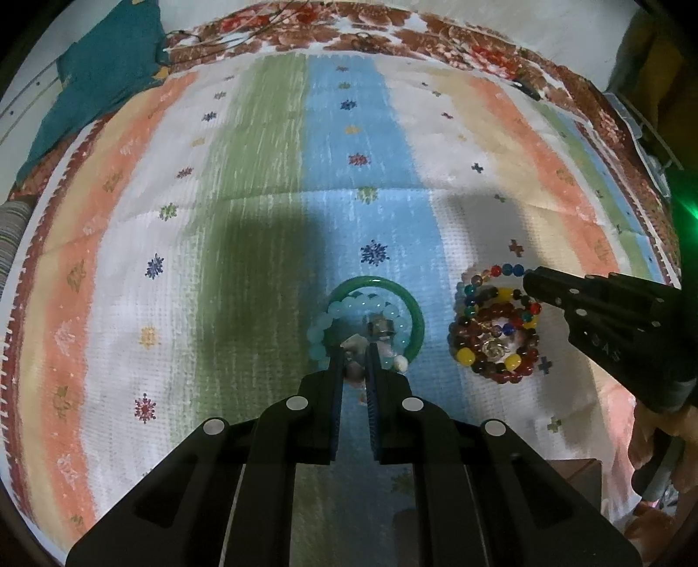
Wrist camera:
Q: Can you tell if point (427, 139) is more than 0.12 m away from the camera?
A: Yes.
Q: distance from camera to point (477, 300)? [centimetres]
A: 20.2 cm.
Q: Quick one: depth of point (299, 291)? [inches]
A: 7.6 in.
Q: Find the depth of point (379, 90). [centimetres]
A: 31.9 cm.
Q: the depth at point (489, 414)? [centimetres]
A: 17.0 cm.
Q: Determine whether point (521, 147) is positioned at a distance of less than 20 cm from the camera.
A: No.
